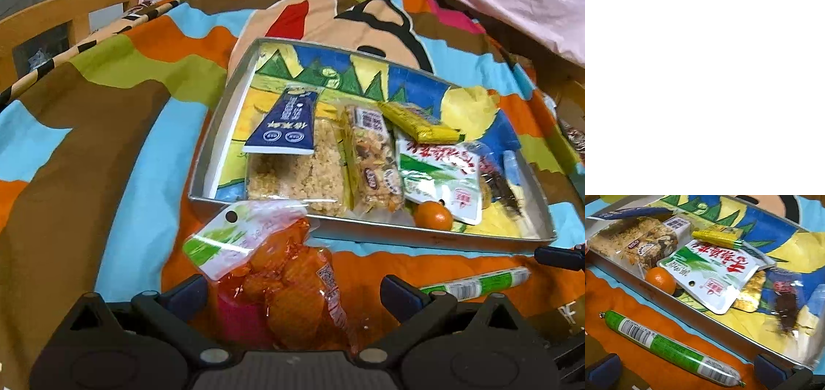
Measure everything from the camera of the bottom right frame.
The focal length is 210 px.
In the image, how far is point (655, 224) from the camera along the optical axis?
28.8 centimetres

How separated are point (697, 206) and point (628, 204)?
0.13 meters

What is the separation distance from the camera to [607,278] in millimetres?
230

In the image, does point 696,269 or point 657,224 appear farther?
point 657,224

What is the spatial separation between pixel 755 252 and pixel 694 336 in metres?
0.15

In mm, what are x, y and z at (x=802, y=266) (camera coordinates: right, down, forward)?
(147, -41, 287)

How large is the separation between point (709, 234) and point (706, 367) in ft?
0.50

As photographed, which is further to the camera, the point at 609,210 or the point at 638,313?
the point at 609,210

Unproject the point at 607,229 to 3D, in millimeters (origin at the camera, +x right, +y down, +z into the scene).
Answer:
(-143, -97, 275)

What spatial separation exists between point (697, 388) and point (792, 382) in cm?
9.4

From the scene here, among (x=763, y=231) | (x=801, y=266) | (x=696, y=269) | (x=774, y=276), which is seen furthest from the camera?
(x=763, y=231)

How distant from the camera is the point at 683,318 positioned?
0.19 metres

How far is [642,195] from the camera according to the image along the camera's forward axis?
0.35 m

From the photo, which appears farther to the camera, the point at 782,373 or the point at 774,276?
the point at 774,276

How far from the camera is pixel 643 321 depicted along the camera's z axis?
0.19 metres

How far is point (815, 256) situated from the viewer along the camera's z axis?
0.29 m

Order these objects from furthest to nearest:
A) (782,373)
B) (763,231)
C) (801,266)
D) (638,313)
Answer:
(763,231), (801,266), (638,313), (782,373)

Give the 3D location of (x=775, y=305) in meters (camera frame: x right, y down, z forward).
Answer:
(0.078, 0.014, 0.218)

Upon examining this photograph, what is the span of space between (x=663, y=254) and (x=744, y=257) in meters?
0.10

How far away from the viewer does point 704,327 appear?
181mm

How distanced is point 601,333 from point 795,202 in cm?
40.7

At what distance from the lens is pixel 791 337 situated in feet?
0.63

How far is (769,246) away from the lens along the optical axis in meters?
0.31
